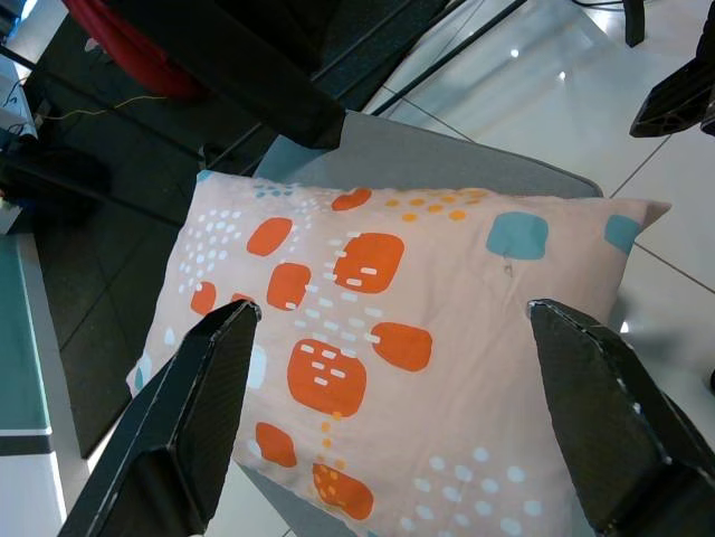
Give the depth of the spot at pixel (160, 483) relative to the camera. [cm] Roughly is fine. 7 centimeters
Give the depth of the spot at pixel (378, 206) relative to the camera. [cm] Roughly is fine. 47 centimeters
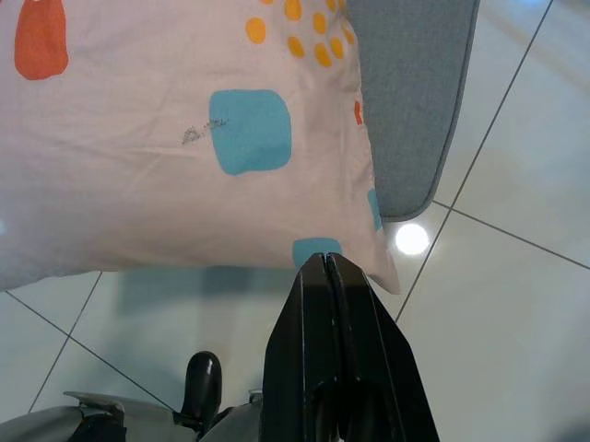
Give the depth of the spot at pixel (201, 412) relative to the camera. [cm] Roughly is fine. 67 centimeters
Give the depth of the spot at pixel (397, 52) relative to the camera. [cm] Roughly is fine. 31 centimeters
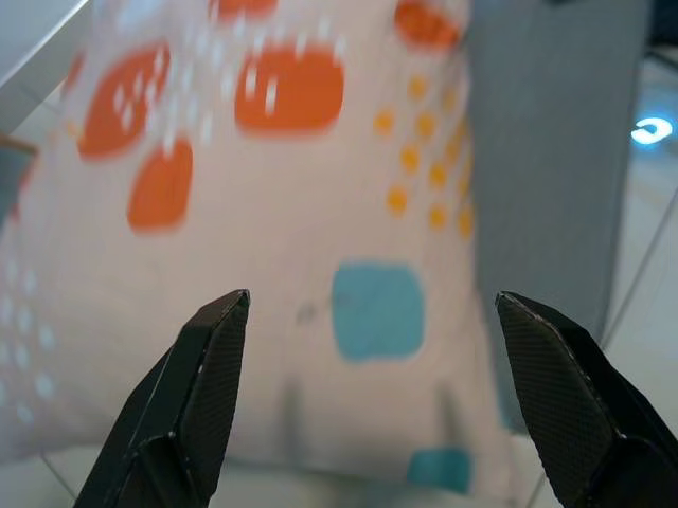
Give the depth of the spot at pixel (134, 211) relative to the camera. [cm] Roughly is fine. 23 centimeters
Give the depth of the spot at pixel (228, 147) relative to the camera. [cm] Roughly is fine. 23 centimeters
